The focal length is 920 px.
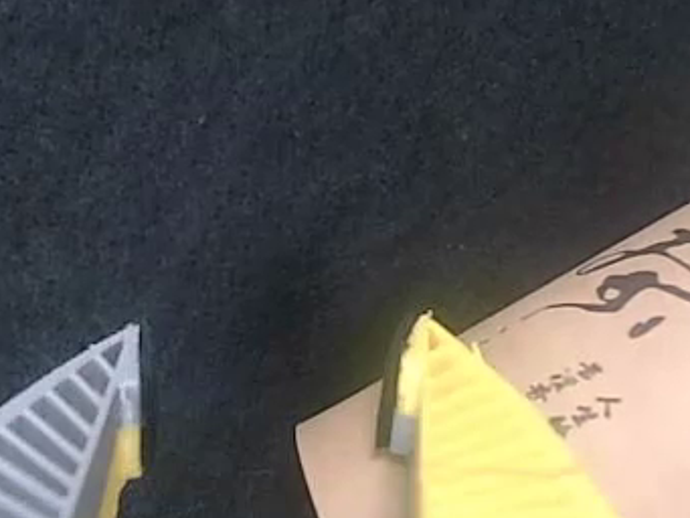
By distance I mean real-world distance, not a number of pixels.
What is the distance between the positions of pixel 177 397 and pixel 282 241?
0.033 m

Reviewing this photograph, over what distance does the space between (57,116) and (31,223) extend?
1.9cm

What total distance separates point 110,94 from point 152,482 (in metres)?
0.069

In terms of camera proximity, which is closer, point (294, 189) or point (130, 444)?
point (130, 444)

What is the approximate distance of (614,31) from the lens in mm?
171

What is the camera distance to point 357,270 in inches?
6.55

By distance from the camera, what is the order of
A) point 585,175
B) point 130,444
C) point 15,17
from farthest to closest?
point 585,175 > point 15,17 > point 130,444

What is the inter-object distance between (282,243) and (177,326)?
0.024m

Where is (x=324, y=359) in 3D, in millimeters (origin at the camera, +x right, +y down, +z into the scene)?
(-4, 18, 167)

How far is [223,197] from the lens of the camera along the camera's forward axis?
0.161 metres

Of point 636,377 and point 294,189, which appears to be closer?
point 636,377

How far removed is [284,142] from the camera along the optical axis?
0.162m

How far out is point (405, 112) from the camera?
0.166 metres

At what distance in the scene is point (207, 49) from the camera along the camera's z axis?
0.159 meters

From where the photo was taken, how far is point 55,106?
0.154 metres

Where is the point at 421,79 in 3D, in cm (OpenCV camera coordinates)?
(1.4, -3.2, 16.6)

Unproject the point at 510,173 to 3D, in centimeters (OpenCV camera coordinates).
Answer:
(3.0, -1.6, 17.0)

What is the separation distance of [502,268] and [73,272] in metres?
0.077

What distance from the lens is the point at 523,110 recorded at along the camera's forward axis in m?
0.170

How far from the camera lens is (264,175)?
0.531ft

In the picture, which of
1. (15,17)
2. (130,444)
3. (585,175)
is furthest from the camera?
(585,175)

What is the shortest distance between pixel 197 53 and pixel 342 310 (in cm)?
5.2
